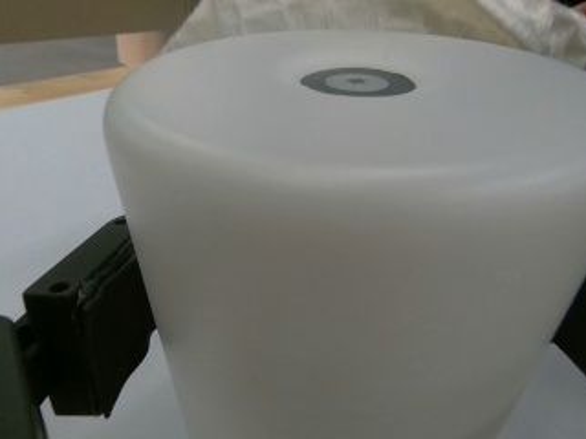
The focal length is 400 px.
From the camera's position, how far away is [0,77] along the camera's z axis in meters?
1.55

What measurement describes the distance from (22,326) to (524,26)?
5.70 inches

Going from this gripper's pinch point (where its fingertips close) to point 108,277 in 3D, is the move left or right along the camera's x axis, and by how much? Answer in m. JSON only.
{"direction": "left", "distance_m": 0.045}

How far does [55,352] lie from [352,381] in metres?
0.05

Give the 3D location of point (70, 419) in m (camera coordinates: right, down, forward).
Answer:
(-0.087, 0.079, 0.156)

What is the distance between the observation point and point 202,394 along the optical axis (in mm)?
75

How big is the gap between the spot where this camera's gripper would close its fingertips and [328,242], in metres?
0.07

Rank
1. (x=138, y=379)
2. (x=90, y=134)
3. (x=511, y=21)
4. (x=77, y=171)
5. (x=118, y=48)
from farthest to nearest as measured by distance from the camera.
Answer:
1. (x=118, y=48)
2. (x=90, y=134)
3. (x=77, y=171)
4. (x=138, y=379)
5. (x=511, y=21)

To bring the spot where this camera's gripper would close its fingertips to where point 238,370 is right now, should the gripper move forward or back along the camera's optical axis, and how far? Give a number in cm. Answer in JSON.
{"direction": "back", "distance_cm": 4.8}

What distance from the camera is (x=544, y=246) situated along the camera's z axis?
4.9cm

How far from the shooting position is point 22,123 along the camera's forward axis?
323 millimetres

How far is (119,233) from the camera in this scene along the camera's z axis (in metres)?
0.09

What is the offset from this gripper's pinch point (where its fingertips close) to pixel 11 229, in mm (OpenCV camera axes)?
(-175, -1, 117)

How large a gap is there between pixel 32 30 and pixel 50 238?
1.51 meters

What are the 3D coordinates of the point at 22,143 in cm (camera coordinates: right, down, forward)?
(-20.5, -5.8, 30.1)

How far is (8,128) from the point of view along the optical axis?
31.3 centimetres

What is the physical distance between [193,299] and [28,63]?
200.3 centimetres

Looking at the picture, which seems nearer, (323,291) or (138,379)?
(323,291)

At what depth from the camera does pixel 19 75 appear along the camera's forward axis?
1612 millimetres

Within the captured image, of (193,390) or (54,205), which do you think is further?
(54,205)

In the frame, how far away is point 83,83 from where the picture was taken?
434 mm

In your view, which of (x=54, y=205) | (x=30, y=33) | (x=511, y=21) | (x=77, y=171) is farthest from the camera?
(x=30, y=33)

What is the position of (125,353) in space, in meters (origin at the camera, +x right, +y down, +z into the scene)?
(-0.033, 0.027, 0.078)

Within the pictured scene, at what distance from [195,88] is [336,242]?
0.119 ft

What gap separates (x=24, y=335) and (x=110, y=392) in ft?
0.06

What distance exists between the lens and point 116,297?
0.242 ft
